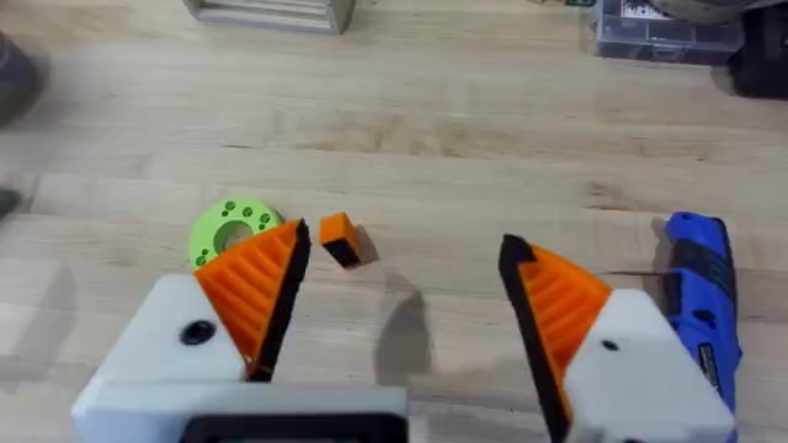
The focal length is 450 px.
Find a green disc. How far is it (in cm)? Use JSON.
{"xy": [237, 215], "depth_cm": 42.4}
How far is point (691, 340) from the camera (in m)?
0.336
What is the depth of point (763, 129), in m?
0.427
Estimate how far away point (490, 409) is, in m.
0.367
